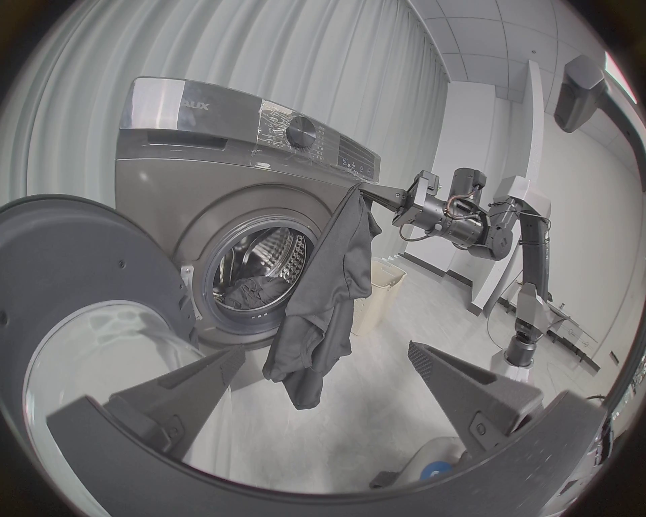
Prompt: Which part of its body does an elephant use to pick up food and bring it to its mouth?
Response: An elephant uses its trunk.

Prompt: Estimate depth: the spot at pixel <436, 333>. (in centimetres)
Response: Around 107.8cm

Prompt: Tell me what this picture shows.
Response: A robot arm holds up a dark grey garment in front of an open front-loading washing machine, with a cream bin behind it and pale curtains in the background.

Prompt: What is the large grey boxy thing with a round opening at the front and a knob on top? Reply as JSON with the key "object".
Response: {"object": "washing machine"}

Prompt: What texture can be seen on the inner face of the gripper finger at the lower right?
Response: It has a row of small ridges or teeth along its edge.

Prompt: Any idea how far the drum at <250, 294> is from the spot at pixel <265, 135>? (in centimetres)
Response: Around 47.8cm

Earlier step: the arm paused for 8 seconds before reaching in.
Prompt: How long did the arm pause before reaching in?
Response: It paused for 8 seconds.

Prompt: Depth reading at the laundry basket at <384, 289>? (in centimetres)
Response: Around 78.9cm

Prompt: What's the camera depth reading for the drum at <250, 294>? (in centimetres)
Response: Around 56.2cm

